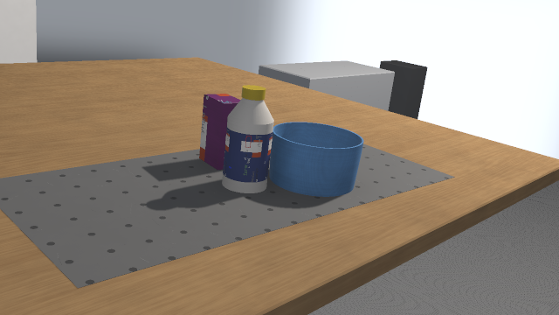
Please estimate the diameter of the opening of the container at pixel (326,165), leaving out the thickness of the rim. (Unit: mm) 122
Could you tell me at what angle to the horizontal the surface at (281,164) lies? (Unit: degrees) 87
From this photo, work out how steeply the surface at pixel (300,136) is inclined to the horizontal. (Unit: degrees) 87
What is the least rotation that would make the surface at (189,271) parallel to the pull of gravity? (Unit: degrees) 90
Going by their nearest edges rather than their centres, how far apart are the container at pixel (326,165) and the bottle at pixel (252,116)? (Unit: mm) 10
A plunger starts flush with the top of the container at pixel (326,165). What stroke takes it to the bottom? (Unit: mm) 64
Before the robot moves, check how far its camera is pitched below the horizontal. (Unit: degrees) 18
